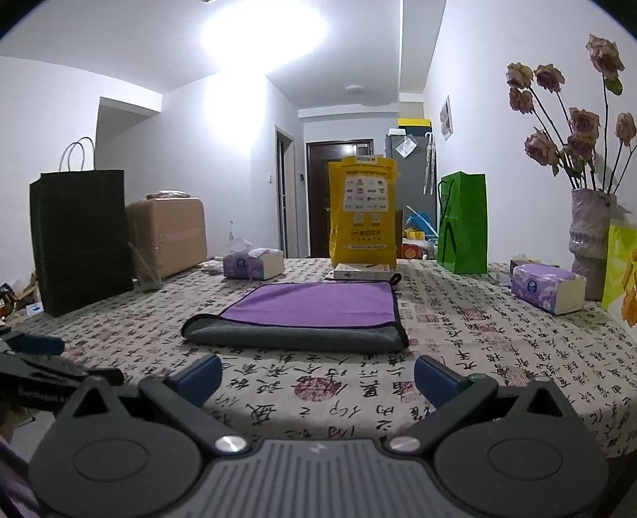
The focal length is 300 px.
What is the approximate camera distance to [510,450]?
4.7 centimetres

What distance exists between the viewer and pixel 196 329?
1.267 feet

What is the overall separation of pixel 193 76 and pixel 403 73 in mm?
2592

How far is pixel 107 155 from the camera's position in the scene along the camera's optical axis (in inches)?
129.31

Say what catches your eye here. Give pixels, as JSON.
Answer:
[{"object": "flower vase", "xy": [589, 243]}]

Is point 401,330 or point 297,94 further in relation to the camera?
point 297,94

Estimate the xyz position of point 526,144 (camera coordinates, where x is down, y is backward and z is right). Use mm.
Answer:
(-292, -444, 422)

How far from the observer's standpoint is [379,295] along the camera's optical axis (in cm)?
55.5

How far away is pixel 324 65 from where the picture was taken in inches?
114.15

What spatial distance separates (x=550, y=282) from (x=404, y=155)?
122.60 inches

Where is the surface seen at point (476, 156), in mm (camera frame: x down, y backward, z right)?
(-827, -1557, 988)

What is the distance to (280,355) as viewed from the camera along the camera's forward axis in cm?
34.7

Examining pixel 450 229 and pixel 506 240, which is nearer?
pixel 450 229

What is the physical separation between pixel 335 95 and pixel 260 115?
4.910 feet

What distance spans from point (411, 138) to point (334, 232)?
2809mm

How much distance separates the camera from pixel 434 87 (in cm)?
243.3

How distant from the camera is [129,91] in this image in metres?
2.408

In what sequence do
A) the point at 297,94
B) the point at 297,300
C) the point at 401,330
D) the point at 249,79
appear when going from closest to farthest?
1. the point at 401,330
2. the point at 297,300
3. the point at 249,79
4. the point at 297,94
